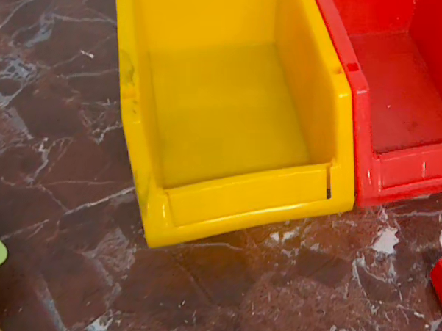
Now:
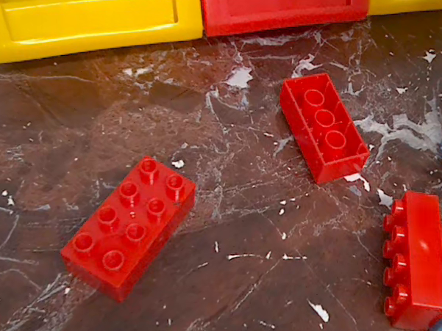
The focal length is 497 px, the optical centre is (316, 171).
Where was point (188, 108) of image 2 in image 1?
[335, 280]
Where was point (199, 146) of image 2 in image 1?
[348, 329]
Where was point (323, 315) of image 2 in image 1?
out of view
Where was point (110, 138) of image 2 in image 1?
[260, 319]
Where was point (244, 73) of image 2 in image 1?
[390, 235]
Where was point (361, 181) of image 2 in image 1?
out of view
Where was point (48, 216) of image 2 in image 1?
out of view
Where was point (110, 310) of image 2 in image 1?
out of view
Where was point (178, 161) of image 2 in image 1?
out of view
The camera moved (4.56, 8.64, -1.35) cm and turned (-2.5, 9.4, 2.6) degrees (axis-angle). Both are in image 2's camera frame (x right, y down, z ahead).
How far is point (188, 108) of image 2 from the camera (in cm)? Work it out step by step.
Match in image 1: (335, 280)
Lens distortion: small, but non-square pixels can throw off triangulation
Estimated depth ≈ 31.3 cm
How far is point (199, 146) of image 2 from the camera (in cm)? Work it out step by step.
Match in image 1: (348, 329)
Lens distortion: small, but non-square pixels can throw off triangulation
Estimated depth ≈ 29.9 cm
